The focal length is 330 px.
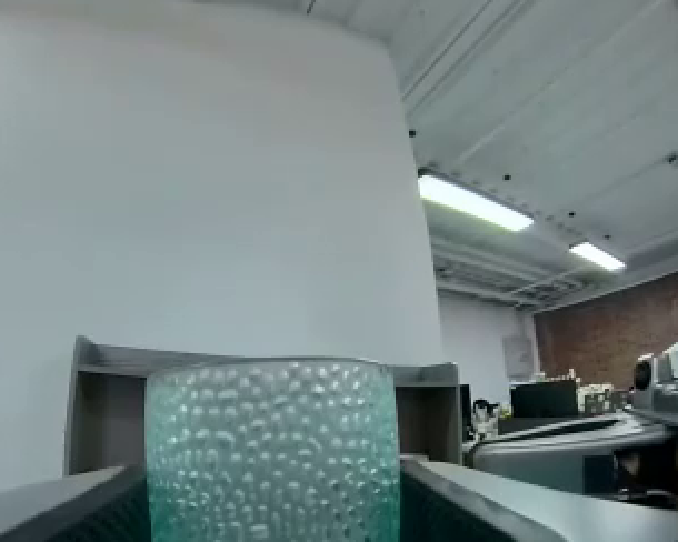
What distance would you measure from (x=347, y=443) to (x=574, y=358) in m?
6.303

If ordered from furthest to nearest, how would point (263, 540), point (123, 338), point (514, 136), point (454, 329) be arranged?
point (454, 329) > point (514, 136) > point (123, 338) > point (263, 540)

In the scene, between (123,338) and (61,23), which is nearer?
(123,338)

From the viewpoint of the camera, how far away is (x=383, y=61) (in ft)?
4.999

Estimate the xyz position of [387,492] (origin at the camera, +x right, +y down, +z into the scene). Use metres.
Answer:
(0.018, 0.070, 0.095)

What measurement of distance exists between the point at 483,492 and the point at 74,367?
0.613 m

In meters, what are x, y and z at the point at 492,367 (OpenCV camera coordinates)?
(2.399, 1.436, 4.976)

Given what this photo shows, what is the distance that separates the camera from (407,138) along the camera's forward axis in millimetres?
1354

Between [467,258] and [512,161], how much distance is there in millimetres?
1397

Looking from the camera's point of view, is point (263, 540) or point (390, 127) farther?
point (390, 127)

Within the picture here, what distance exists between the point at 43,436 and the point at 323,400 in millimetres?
749

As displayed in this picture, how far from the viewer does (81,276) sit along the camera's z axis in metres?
0.607

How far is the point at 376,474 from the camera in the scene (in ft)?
0.296

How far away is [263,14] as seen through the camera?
4.109 feet

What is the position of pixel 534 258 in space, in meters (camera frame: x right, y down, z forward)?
(2.559, -0.192, 4.250)

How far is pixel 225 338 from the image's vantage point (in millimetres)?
728

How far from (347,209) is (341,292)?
0.275 meters

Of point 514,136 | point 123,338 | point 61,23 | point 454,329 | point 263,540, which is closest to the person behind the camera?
point 263,540

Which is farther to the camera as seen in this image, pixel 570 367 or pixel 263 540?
pixel 570 367

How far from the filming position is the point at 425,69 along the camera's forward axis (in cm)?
180.5

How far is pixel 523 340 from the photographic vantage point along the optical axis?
5.594 metres

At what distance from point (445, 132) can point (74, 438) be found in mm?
2533

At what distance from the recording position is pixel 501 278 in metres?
4.763
